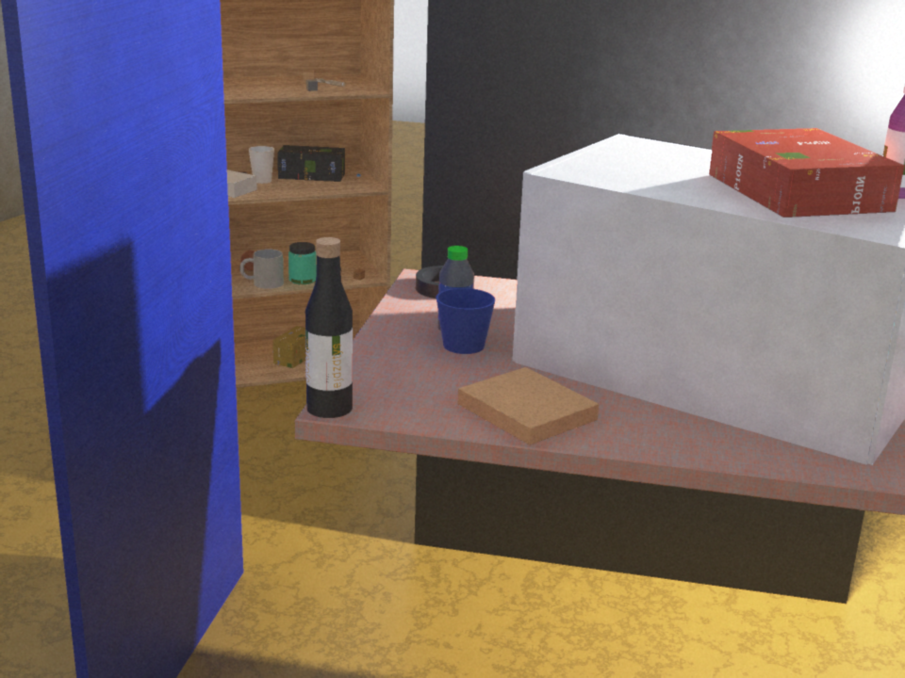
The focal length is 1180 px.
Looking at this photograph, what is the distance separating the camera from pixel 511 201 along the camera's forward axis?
2.188 metres

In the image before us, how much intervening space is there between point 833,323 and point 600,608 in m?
1.071

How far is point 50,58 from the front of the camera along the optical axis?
145.3cm

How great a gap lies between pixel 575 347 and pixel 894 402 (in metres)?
0.422

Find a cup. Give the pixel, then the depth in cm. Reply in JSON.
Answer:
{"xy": [465, 318], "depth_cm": 169.7}

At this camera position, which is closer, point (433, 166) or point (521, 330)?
point (521, 330)

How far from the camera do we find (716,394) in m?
1.542

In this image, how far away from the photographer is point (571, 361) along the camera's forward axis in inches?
65.05

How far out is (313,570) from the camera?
2416mm

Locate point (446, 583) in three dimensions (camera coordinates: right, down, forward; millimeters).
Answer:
(-12, 496, 2389)

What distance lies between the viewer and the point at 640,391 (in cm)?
160.5

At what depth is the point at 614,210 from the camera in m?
1.542

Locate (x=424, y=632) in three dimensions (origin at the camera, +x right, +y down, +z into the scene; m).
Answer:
(-0.053, 0.558, 2.238)

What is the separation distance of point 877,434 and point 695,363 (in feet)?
0.793

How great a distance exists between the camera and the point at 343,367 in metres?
1.505

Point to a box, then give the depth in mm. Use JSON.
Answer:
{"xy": [805, 172], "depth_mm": 1428}

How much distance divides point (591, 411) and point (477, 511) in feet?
3.182

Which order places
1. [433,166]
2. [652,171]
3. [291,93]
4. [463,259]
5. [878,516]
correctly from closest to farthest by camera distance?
[652,171] → [463,259] → [433,166] → [878,516] → [291,93]

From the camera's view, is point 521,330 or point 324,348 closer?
point 324,348
